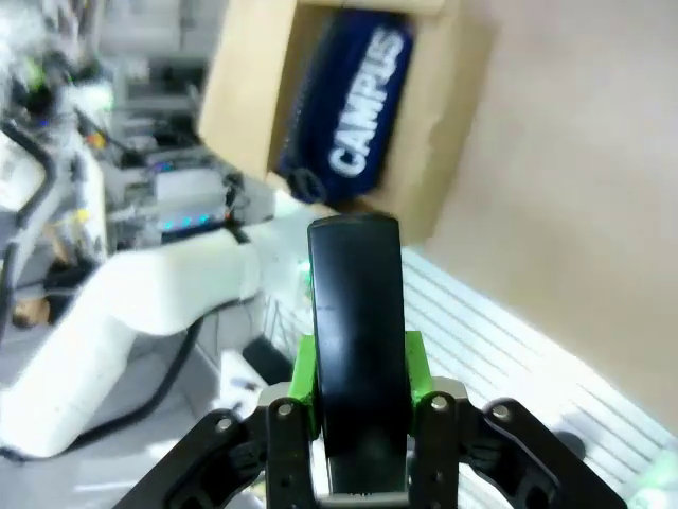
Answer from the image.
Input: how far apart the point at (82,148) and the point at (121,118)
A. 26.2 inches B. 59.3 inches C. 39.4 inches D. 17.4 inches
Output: A
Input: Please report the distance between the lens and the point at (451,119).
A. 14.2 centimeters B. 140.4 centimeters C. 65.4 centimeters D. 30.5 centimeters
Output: D
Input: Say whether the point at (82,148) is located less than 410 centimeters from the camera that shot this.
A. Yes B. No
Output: A
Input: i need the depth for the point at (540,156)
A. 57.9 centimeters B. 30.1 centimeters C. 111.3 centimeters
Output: B
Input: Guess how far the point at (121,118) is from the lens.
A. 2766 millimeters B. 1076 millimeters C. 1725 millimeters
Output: C
